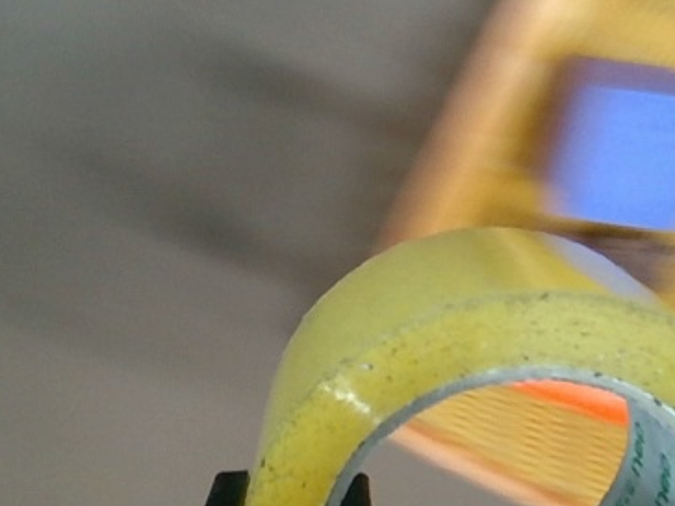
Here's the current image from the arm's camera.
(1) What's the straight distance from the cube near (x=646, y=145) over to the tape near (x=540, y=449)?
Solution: 18.3 centimetres
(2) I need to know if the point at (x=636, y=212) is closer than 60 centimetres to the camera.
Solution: yes
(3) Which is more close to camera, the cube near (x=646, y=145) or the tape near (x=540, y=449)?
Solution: the cube
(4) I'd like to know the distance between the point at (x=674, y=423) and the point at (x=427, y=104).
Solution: 27.1 centimetres
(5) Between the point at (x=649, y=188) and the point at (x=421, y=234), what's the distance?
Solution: 10.4 centimetres
